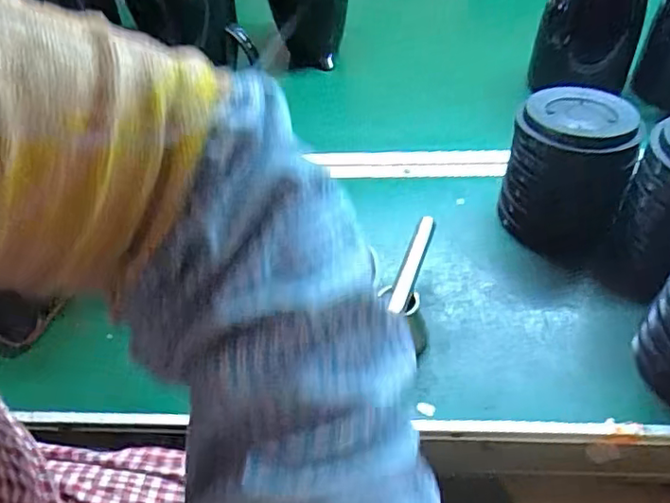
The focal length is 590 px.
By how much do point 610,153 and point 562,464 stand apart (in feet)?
1.058

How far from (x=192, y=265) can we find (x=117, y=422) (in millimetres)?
365

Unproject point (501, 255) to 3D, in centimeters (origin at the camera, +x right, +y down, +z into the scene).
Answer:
(17.9, 0.5, 63.7)

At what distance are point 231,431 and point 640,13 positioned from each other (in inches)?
32.41

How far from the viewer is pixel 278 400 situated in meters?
0.219

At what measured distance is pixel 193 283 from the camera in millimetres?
227

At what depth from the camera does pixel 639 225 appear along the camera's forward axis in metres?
0.583

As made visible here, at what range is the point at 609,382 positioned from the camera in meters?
0.526

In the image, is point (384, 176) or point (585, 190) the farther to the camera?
point (384, 176)

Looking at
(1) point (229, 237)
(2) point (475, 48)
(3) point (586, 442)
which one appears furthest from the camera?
(2) point (475, 48)

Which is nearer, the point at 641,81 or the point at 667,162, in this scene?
the point at 667,162

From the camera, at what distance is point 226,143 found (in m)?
0.233

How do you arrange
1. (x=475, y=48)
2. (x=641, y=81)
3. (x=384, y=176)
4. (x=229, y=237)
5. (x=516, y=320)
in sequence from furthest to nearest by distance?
(x=475, y=48) → (x=641, y=81) → (x=384, y=176) → (x=516, y=320) → (x=229, y=237)

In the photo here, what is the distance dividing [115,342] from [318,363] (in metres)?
0.429

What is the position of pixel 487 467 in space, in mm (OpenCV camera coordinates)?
(162, 230, 627)

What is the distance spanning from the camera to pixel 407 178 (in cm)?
73.0

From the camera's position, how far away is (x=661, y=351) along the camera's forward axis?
517 millimetres

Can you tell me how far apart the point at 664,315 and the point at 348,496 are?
42.8 centimetres

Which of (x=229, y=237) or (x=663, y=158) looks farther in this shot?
(x=663, y=158)

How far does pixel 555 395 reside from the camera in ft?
1.699

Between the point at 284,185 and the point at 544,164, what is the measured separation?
0.453 metres

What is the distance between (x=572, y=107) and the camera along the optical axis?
2.020ft

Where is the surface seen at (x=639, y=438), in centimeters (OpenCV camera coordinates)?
(25.7, 15.8, 49.8)
